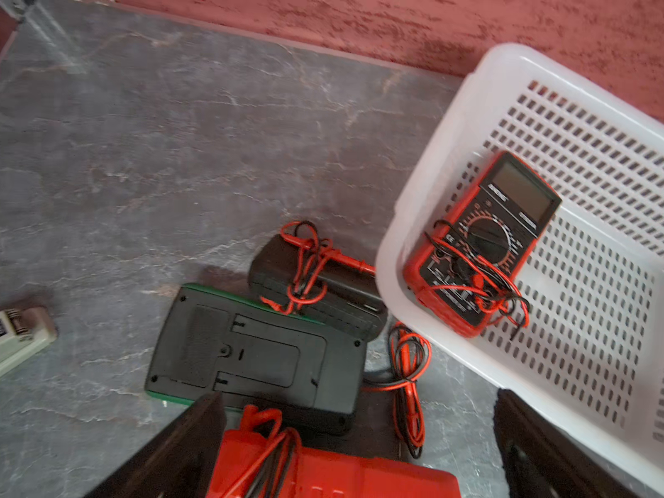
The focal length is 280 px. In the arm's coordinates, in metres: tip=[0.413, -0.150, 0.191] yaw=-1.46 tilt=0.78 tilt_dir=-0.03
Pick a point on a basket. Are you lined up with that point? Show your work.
Basket: pixel (632, 360)
Going straight down, the gripper lands at: (333, 367)
Offset right in the picture ≈ 0.320 m
Offset up in the picture ≈ 0.000 m
Picture right, in the arm's axes = (cos(yaw), sin(yaw)) = (cos(-1.46), sin(-1.46)) = (0.111, -0.994)
Picture up, in the arm's axes = (-sin(yaw), cos(yaw)) = (0.994, 0.111)
Move = offset right × picture right + offset up × picture up = 0.320 × (0.111, -0.994) + 0.000 × (0.994, 0.111) = (0.036, -0.318) m
Goal = tip + move = (0.413, -0.150) + (0.036, -0.318) = (0.449, -0.468) m
Distance to move = √(0.036² + (-0.318)²) = 0.320 m
Lined up (within 0.02 m)? 0.320 ≥ 0.02, so no
